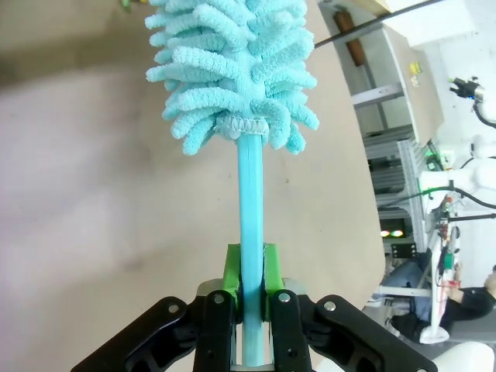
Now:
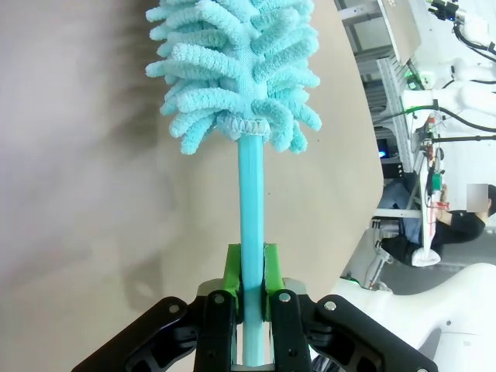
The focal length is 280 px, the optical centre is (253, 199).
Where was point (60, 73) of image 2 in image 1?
[117, 166]
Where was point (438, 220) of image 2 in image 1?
[449, 298]
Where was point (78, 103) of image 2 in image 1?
[129, 193]
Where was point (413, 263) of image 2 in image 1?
[421, 341]
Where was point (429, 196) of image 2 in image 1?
[440, 275]
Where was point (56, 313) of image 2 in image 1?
[91, 345]
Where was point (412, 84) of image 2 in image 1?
[431, 165]
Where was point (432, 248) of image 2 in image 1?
[441, 326]
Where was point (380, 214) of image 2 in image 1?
[392, 292]
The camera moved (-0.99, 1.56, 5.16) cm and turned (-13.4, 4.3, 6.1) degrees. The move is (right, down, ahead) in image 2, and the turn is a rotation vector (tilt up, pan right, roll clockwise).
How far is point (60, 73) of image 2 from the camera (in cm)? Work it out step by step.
Match in image 1: (117, 166)
Lens distortion: too large to triangulate
Depth by eye ≈ 11.8 cm
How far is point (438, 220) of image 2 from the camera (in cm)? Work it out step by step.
Match in image 1: (449, 298)
Lens distortion: too large to triangulate
Depth by eye ≈ 143.5 cm
